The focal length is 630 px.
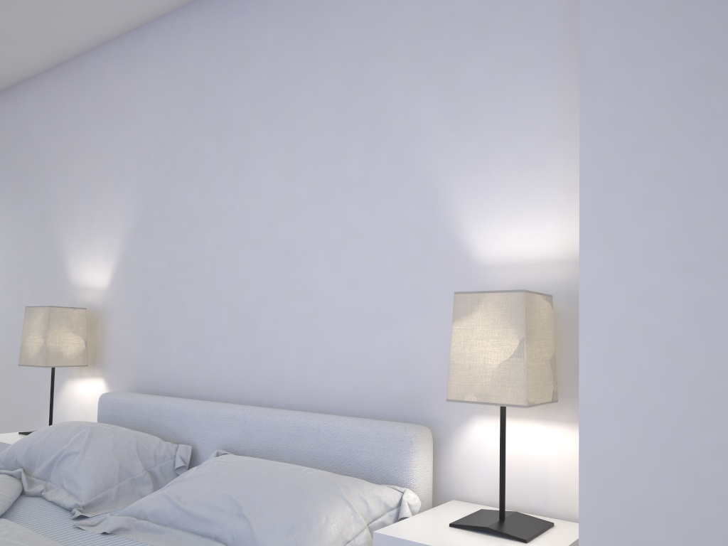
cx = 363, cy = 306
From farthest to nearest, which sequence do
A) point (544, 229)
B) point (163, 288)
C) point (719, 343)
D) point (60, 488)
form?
point (163, 288) > point (60, 488) > point (544, 229) > point (719, 343)

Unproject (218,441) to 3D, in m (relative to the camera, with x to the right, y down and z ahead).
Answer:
(-0.51, 0.47, 2.20)

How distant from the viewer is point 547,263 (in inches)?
67.4

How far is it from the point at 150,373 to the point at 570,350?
1.84 meters

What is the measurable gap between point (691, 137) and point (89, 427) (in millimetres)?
2084

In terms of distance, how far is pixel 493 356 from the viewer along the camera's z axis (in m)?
1.50

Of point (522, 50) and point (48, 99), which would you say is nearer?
point (522, 50)

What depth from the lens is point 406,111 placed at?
2018 millimetres

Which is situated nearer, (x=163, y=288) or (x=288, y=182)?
(x=288, y=182)

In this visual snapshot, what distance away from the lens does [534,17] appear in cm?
177

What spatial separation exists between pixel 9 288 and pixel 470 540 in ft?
10.3

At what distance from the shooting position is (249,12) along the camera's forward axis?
2.49m

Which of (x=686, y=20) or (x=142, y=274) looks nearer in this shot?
(x=686, y=20)

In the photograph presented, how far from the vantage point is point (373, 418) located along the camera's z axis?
6.65ft

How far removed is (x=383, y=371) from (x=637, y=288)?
0.91 meters

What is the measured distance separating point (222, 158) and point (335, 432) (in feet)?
4.15

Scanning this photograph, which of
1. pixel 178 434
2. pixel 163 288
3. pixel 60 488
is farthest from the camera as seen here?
pixel 163 288

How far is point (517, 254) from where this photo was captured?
177cm

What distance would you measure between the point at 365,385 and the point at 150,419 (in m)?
0.94

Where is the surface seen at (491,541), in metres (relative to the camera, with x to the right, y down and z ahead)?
(0.29, 0.54, 1.45)

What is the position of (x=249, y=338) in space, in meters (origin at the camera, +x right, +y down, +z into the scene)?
(-0.43, 0.12, 2.39)

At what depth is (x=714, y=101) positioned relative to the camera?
1225mm

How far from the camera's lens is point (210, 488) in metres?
1.74
